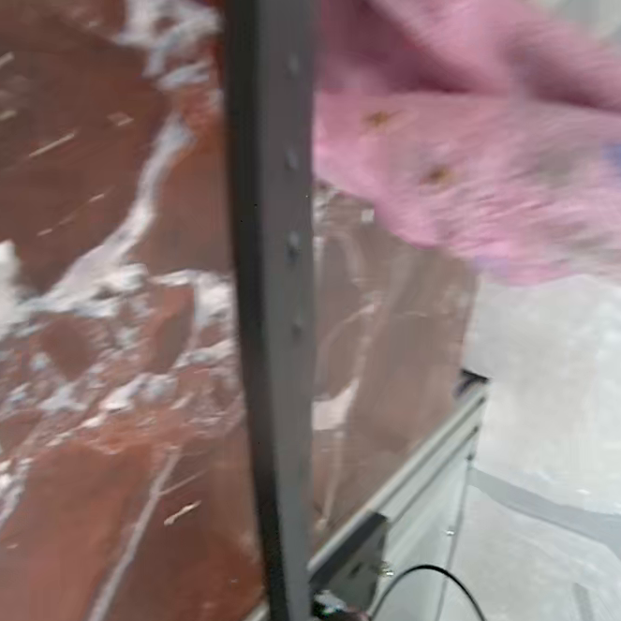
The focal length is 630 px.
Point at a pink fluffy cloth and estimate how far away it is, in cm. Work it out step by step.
Position in the image: (519, 151)
Opposite edges: (471, 263), (604, 44)
Span in pixels = sqrt((604 - 471)^2 + (263 - 44)^2) = 256 px
Real span: about 6.3 cm
Depth = focal length * real span / span in pixels = 630 * 6.3 / 256 = 15.5 cm
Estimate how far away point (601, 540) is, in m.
0.576
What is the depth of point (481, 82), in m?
0.163
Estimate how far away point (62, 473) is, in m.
0.184
